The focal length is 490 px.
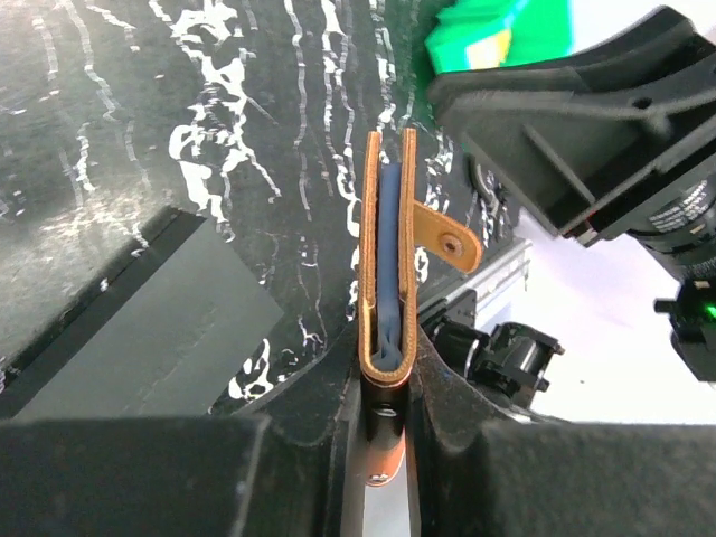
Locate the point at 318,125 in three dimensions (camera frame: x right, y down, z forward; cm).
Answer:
(-3.0, -10.9, 37.4)

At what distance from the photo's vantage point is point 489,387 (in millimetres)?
508

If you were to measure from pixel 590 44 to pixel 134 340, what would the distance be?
2.117 ft

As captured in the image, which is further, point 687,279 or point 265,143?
point 265,143

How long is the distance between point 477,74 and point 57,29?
0.196 m

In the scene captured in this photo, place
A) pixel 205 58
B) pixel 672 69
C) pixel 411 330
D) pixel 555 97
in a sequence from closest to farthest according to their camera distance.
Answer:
pixel 411 330 → pixel 555 97 → pixel 672 69 → pixel 205 58

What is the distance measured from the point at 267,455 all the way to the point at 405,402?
6.8 cm

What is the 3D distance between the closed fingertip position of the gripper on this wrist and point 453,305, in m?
0.483

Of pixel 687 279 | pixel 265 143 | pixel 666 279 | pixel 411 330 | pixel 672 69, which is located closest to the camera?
pixel 411 330

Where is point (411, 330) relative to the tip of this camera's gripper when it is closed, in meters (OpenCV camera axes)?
(0.003, -0.006, -0.048)

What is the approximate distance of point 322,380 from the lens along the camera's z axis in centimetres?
9.6

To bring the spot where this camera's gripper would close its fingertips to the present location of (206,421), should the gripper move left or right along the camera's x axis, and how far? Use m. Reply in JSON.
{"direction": "left", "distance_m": 0.019}

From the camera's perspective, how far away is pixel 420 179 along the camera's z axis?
49.8 cm

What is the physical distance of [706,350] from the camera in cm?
27.0

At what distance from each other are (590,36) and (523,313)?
451 millimetres

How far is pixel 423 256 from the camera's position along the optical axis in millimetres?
541

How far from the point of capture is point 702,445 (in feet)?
0.099

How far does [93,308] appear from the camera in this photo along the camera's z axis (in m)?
0.271

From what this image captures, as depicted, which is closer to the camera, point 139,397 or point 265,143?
point 139,397

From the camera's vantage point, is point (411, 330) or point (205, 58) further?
point (205, 58)

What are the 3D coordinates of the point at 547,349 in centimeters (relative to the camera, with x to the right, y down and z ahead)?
(20.4, 8.7, 50.4)

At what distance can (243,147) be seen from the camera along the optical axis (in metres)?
0.328

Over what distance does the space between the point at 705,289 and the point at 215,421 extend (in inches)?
12.38

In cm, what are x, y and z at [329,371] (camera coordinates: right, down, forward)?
(-0.6, 2.2, 10.1)

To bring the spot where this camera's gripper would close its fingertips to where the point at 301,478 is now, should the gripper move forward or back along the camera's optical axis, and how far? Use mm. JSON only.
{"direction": "back", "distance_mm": 103}

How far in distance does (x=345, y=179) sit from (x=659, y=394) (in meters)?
0.637

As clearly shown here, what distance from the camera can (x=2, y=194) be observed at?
0.769ft
